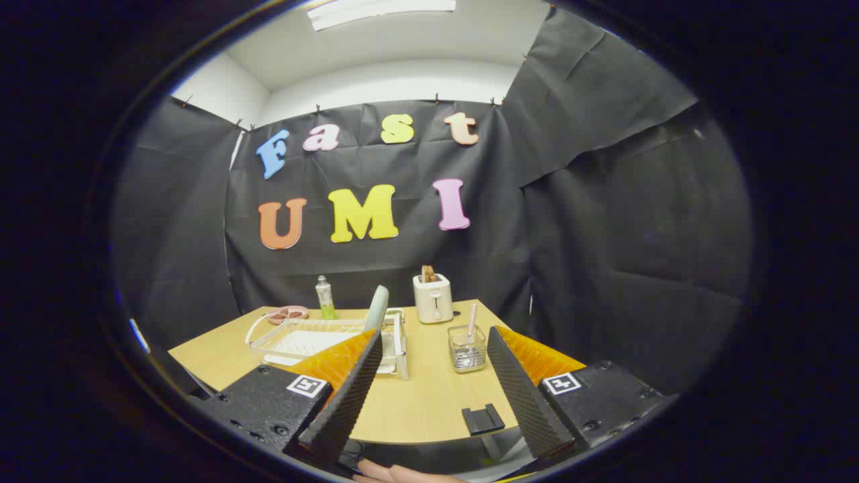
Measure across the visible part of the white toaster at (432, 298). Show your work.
Real span ≈ 12.9 cm
Edge pixels: (414, 300), (451, 296)
Apparent span = √((451 − 414)² + (300 − 296)²) = 37 px
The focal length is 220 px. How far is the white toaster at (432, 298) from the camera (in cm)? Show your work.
Depth = focal length × real span / apparent span = 220 × 12.9 / 37 = 76.7 cm
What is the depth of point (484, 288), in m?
1.14
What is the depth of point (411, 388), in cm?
34.7
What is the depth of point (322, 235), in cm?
102.7
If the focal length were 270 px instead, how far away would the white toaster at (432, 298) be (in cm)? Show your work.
Depth = focal length × real span / apparent span = 270 × 12.9 / 37 = 94.1 cm
